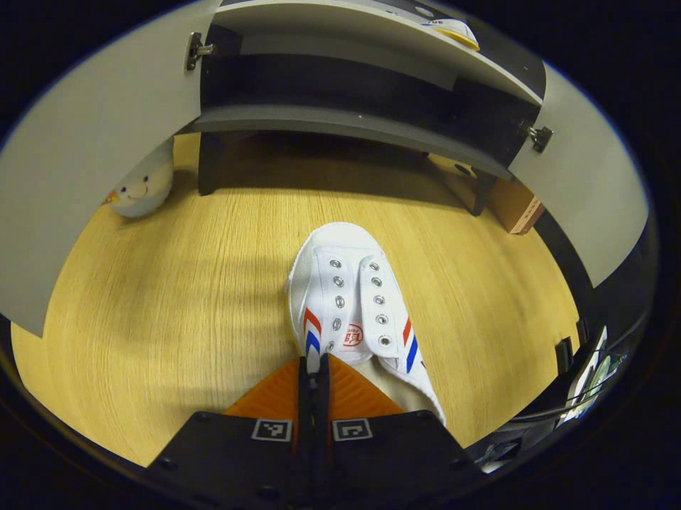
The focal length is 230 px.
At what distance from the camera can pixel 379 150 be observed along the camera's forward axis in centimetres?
45.7

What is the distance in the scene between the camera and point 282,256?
23.3 centimetres

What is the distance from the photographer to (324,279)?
0.567ft

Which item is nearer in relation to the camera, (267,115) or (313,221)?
(267,115)

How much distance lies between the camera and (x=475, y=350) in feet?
0.683

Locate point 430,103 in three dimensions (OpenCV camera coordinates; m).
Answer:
(0.235, -0.414, 0.400)

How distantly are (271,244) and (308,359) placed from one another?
15.4 centimetres

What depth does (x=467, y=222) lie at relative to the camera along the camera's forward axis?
1.192ft

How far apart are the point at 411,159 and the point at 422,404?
1.709 feet

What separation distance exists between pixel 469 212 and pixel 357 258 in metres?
0.322

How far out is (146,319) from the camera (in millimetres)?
149

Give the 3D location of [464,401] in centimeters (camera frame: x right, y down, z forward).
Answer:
(14.0, 17.5, 16.5)

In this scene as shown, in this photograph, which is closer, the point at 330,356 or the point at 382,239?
the point at 330,356

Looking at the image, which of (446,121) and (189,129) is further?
(446,121)

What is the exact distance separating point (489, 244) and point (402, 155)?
0.980 feet

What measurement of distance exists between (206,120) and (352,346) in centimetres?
28.6

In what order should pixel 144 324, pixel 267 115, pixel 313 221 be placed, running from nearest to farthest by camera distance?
pixel 144 324, pixel 267 115, pixel 313 221

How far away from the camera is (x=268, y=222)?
10.16 inches

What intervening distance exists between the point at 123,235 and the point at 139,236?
33 mm

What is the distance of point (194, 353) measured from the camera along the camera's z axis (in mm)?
148

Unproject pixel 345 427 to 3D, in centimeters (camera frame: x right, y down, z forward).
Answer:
(0.5, 7.3, 6.1)

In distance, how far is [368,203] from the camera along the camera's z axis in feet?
1.055

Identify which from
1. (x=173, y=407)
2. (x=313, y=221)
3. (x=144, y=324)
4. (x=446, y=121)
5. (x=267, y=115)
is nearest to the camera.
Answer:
(x=173, y=407)
